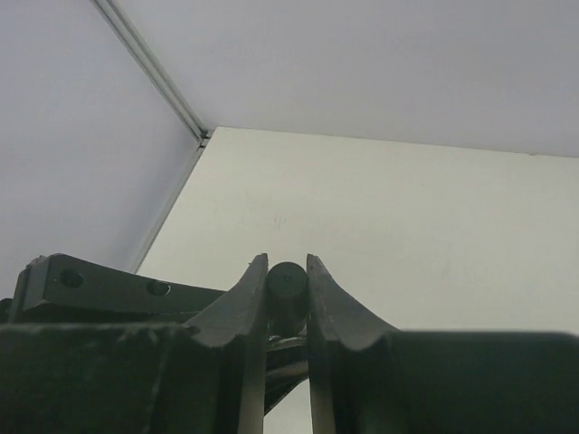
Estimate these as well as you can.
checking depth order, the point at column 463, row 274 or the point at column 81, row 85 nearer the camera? the point at column 463, row 274
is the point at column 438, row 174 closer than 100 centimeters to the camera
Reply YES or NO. YES
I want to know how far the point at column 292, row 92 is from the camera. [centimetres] about 70.3 centimeters
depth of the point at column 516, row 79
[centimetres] about 51.6 centimeters
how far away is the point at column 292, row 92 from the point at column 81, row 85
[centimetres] about 39.5 centimeters
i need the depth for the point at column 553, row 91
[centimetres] about 51.2 centimeters
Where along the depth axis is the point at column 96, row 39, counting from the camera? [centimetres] about 65.5 centimeters
